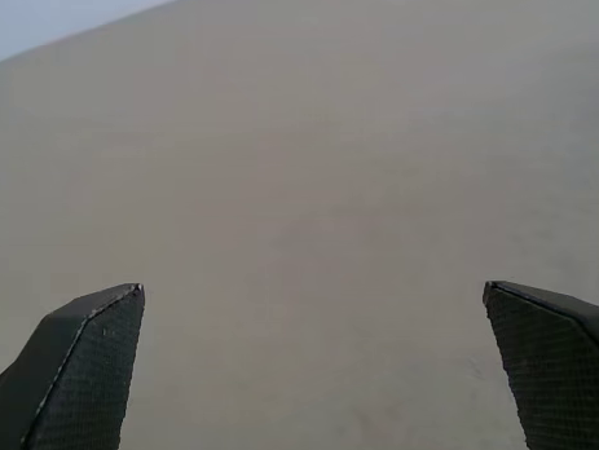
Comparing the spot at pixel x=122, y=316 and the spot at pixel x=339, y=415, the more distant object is the spot at pixel x=339, y=415.
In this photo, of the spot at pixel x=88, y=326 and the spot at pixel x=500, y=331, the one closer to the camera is the spot at pixel x=88, y=326.
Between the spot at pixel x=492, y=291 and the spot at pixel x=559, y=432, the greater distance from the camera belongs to the spot at pixel x=492, y=291.
